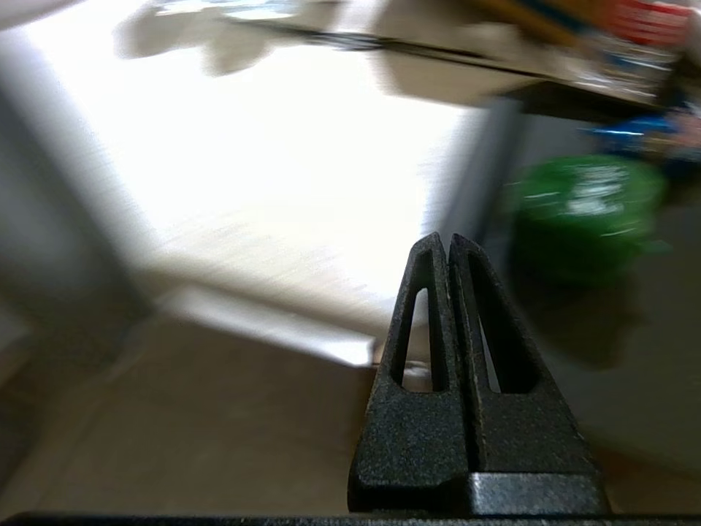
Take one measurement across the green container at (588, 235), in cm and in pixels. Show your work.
Actual size ≈ 7.9 cm
Opposite edges: (586, 154), (590, 285)
Size in the image = √((590 − 586)² + (285 − 154)²) = 131 px
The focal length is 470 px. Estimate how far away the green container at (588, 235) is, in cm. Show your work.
Distance from the camera = focal length × actual size ÷ size in the image = 470 × 7.9 ÷ 131 = 28.3 cm
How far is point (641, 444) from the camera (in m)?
0.263
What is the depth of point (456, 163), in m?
0.371
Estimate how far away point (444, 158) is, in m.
0.372
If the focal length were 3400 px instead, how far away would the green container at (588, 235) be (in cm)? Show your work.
Distance from the camera = focal length × actual size ÷ size in the image = 3400 × 7.9 ÷ 131 = 205.0 cm
